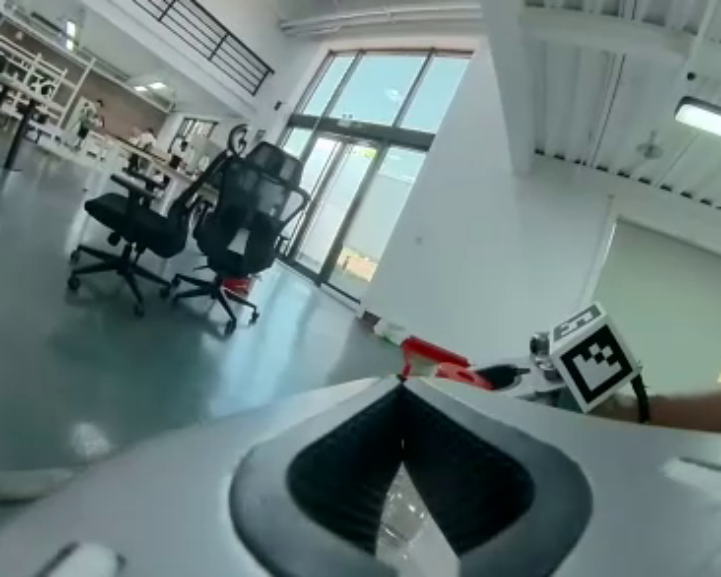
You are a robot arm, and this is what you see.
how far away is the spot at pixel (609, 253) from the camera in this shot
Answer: 2.48 meters
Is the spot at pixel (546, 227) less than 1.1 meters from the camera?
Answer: no
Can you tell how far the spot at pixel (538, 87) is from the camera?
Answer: 1.74 meters
